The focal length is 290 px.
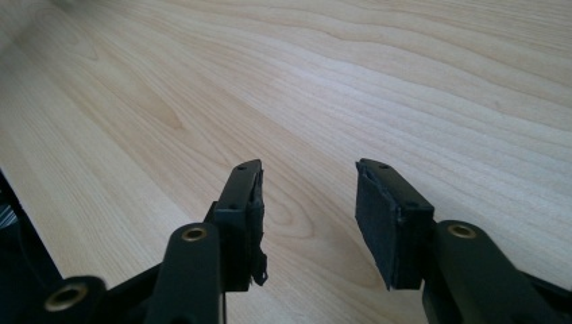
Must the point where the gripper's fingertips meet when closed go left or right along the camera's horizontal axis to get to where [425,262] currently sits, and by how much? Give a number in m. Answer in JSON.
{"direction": "right", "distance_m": 0.026}

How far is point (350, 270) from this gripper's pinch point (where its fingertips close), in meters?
0.05

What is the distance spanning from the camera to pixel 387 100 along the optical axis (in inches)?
6.38

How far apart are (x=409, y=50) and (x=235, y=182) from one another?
0.458ft

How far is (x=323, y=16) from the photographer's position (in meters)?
0.20

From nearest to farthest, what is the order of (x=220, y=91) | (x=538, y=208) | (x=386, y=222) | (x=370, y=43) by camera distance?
(x=386, y=222) → (x=538, y=208) → (x=370, y=43) → (x=220, y=91)

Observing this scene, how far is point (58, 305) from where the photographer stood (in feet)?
0.17

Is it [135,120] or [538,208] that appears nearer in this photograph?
[538,208]

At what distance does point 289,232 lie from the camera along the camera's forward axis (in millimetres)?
151

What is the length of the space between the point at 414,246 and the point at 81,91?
29.4 cm

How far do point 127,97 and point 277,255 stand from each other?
179 millimetres

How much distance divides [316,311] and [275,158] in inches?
3.20

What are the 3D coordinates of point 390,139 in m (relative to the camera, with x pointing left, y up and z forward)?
(-0.055, 0.012, 0.153)

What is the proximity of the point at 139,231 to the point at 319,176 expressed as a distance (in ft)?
0.38

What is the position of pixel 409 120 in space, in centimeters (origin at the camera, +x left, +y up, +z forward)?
(-6.5, 2.1, 15.4)

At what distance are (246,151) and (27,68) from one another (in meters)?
0.29

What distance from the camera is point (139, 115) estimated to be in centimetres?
22.1

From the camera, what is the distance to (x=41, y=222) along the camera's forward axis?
209 millimetres

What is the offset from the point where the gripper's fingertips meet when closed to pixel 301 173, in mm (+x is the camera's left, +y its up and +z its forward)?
(0, 0, 49)

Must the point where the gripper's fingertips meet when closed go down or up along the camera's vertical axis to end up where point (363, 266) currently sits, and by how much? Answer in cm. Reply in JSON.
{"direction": "down", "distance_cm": 4.2}

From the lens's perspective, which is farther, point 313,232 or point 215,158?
point 215,158

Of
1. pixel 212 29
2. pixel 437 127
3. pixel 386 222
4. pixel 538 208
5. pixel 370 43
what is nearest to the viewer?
pixel 386 222

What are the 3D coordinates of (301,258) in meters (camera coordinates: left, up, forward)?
(-0.008, -0.048, 0.144)

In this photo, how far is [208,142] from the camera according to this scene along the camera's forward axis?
190mm

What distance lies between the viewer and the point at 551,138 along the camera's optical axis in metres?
0.13

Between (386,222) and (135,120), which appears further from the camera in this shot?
(135,120)

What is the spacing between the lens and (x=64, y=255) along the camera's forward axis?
190mm
